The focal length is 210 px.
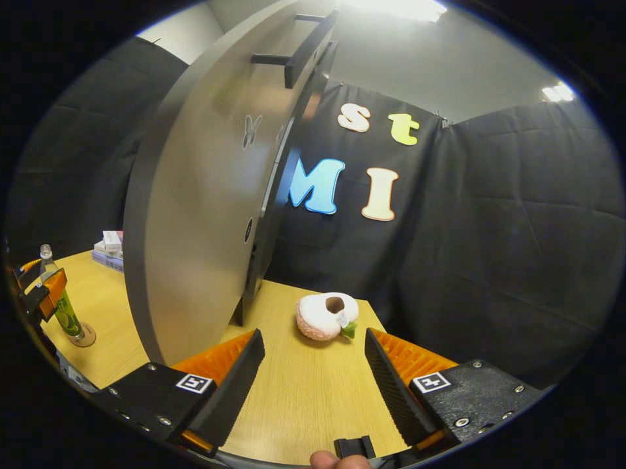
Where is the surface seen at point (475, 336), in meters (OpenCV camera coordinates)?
(0.611, 0.429, 0.511)

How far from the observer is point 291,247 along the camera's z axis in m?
0.927

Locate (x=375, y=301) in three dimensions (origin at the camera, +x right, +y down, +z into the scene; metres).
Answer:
(0.324, 0.392, 0.986)

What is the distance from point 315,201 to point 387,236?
0.394 metres

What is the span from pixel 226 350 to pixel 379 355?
3.83 inches

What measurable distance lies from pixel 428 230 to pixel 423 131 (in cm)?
73.0

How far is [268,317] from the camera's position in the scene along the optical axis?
0.557m

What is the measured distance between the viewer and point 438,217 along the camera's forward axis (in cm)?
85.8

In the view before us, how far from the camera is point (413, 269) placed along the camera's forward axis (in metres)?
0.902

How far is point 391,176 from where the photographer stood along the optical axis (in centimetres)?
97.0

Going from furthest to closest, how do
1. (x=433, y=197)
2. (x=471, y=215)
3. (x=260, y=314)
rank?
(x=433, y=197) → (x=471, y=215) → (x=260, y=314)

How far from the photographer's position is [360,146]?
963 millimetres

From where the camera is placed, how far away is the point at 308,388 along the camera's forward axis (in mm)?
322

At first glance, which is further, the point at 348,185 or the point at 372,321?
the point at 348,185

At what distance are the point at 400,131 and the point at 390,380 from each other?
128.2cm

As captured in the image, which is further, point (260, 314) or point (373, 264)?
point (373, 264)

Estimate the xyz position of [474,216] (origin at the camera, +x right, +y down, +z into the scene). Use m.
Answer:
(0.677, -0.091, 0.683)

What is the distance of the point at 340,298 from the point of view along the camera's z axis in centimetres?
56.2

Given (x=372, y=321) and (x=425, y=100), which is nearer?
(x=372, y=321)

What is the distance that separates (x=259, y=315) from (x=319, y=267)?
1.478 ft

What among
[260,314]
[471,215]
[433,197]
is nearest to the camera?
[260,314]

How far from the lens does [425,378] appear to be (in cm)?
6.3

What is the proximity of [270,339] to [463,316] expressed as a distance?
71.6 centimetres
